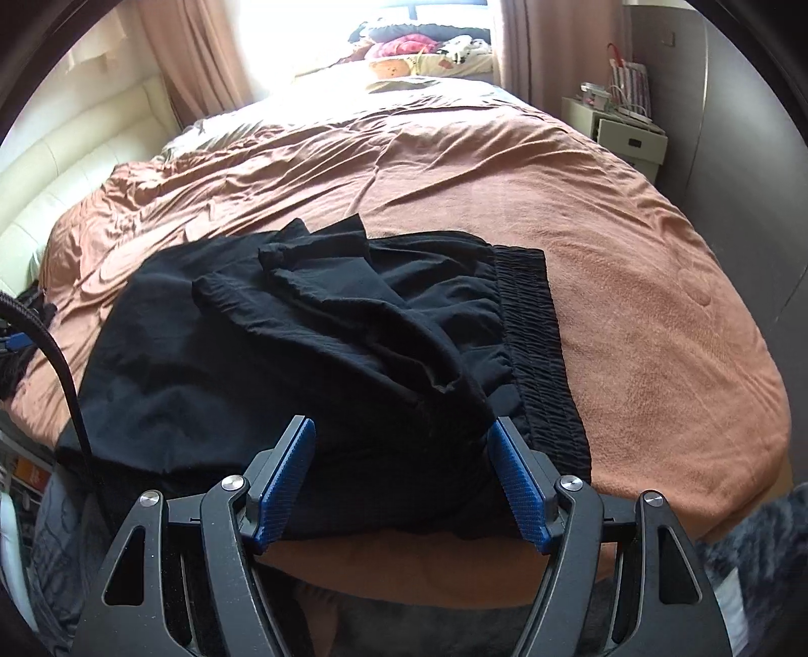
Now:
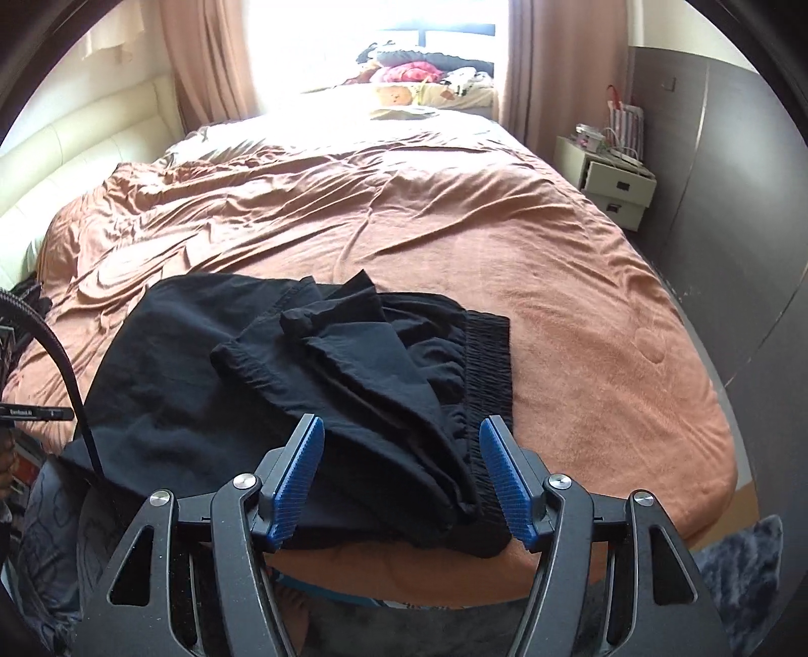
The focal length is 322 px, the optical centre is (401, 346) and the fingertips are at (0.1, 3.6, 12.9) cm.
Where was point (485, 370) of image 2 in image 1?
[523, 306]
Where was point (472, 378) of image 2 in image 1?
[510, 314]
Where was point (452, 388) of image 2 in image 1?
[487, 326]
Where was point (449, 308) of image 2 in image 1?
[471, 243]
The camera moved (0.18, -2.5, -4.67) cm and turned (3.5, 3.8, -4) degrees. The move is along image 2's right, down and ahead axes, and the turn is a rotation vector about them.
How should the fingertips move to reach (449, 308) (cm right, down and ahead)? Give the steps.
In image 1: (471, 243)
Lens distortion: too large to triangulate
Depth ≈ 30.4 cm
Right of the camera = (x - centre x) · depth / focal length = (449 - 401) · 30.4 / 322 = 4.5 cm
Down from the camera = (y - centre y) · depth / focal length = (308 - 346) · 30.4 / 322 = -3.6 cm
Offset = (right, down, depth) - fingertips = (4.5, -3.6, 30.4) - (0.1, 3.6, 12.9) = (4.4, -7.2, 17.5) cm
Would closing now pinch that exact spot? no
